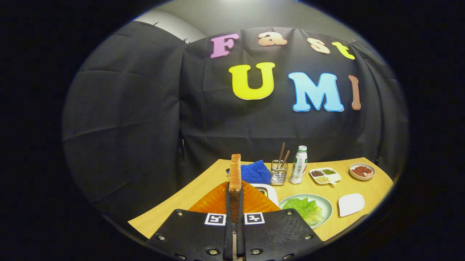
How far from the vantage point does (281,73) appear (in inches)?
24.53

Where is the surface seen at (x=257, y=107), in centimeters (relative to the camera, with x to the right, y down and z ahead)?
(13.6, -20.0, 70.9)

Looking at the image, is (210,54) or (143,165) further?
(210,54)

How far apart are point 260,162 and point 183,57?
111.7 centimetres

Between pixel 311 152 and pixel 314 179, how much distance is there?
9.53 inches

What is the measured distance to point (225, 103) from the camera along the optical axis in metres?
0.764

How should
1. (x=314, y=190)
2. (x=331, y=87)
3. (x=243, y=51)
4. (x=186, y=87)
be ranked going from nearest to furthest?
(x=314, y=190) → (x=331, y=87) → (x=243, y=51) → (x=186, y=87)

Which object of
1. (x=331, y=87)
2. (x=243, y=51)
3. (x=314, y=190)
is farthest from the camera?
(x=243, y=51)

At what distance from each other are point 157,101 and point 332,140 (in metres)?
1.221

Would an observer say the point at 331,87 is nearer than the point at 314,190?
No

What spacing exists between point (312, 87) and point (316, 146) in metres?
0.431

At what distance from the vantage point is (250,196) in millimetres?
99

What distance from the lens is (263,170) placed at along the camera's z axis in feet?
1.706

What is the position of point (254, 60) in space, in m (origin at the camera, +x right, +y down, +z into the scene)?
(0.124, -0.594, 0.658)

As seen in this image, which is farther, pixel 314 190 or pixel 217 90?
pixel 217 90

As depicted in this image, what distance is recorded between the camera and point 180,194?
0.419 m

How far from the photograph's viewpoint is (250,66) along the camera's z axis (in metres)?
0.675

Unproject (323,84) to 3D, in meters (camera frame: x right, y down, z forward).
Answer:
(0.549, -0.367, 0.532)

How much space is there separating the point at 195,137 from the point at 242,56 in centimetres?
79.0

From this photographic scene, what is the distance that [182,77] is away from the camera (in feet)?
2.650

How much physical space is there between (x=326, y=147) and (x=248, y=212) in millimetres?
790

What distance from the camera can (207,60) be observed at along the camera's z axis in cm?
74.7

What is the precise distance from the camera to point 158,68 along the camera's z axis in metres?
0.582
